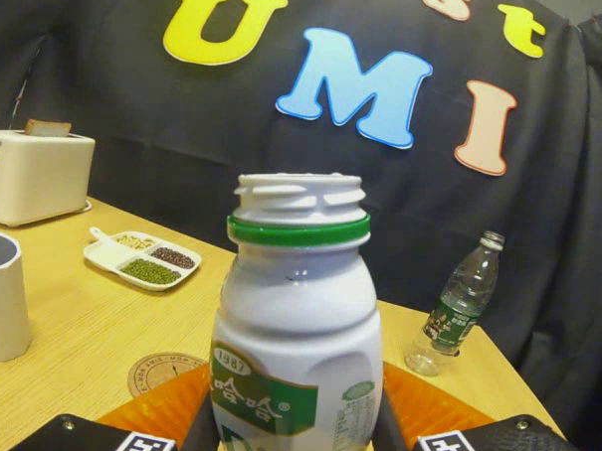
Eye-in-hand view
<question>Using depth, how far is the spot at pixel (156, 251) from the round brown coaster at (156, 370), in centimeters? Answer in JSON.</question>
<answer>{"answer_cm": 27.9}</answer>
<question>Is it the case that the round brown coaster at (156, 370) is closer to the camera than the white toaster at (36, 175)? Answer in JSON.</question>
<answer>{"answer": true}</answer>
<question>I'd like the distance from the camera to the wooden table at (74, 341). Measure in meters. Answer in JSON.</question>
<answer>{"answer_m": 0.234}</answer>
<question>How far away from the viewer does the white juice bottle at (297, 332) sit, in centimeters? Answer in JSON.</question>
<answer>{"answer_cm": 7.6}</answer>
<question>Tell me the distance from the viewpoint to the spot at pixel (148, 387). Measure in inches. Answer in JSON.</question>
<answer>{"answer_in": 8.4}</answer>
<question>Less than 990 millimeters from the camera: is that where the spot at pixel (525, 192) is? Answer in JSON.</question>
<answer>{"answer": true}</answer>
